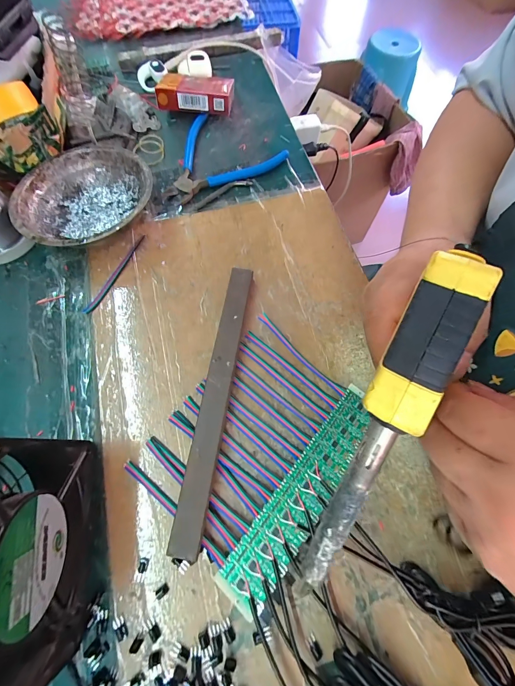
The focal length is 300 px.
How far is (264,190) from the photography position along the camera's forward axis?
0.33 metres

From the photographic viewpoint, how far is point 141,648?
0.690 ft

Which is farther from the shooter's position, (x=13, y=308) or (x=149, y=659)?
(x=13, y=308)

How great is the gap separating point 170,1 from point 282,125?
32.8 cm

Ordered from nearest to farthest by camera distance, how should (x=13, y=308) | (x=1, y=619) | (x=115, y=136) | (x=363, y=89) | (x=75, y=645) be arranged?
(x=1, y=619) < (x=75, y=645) < (x=13, y=308) < (x=115, y=136) < (x=363, y=89)

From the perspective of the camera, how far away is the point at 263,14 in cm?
116.8

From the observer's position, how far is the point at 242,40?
0.39 meters

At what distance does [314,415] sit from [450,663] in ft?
0.54

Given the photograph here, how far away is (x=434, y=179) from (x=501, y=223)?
8.8 centimetres

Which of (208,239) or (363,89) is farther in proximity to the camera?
(363,89)

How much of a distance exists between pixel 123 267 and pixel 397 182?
0.89 meters

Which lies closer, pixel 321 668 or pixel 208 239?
pixel 321 668

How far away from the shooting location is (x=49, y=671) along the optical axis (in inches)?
7.26

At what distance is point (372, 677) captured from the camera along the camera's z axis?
199 mm

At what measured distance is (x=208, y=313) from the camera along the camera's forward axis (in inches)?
10.94

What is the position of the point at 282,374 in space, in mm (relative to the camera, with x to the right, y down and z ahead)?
(21, 24, 264)

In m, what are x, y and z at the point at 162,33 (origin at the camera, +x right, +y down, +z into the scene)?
(-0.142, -0.466, 0.405)

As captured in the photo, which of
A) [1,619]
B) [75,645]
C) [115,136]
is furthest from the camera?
[115,136]

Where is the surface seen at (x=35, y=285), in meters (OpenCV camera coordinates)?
(-0.213, -0.058, 0.287)

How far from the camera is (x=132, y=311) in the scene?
0.28m

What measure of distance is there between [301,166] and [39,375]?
34.3 centimetres

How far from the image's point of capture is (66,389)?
0.848 ft
